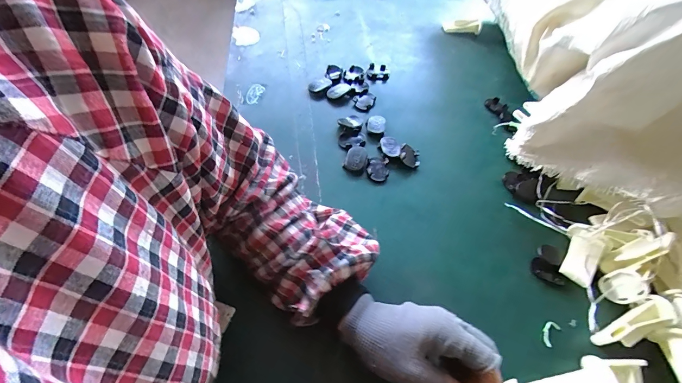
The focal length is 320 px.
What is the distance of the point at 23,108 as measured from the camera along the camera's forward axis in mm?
126

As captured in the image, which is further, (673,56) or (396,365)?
(673,56)

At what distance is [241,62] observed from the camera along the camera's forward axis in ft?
1.92

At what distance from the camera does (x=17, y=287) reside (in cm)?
12.9

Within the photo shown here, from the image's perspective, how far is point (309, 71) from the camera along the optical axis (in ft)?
1.93

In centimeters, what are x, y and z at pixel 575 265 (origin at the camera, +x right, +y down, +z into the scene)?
(28.1, 8.9, 38.5)

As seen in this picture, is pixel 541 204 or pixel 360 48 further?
pixel 360 48

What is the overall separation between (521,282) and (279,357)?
29.4 centimetres

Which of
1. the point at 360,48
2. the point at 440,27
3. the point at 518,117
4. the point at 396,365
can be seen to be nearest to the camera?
the point at 396,365

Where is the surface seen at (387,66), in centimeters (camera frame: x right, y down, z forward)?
(9.0, -24.2, 62.4)

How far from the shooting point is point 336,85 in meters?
0.57

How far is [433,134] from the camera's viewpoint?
0.54 m

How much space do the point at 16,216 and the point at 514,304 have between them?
0.43m

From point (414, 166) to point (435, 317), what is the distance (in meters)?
0.25

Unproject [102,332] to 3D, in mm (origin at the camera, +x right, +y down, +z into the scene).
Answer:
(-117, 69, 158)

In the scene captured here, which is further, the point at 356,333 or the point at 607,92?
the point at 607,92

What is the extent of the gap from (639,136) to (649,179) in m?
0.06

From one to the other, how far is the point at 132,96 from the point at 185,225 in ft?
0.34

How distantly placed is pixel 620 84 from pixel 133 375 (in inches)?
18.31

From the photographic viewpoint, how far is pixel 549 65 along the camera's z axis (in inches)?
16.66

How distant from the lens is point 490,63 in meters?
0.66

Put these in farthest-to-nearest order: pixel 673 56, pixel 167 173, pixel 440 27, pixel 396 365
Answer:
pixel 440 27
pixel 673 56
pixel 396 365
pixel 167 173

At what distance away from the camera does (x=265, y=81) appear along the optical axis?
54.6cm
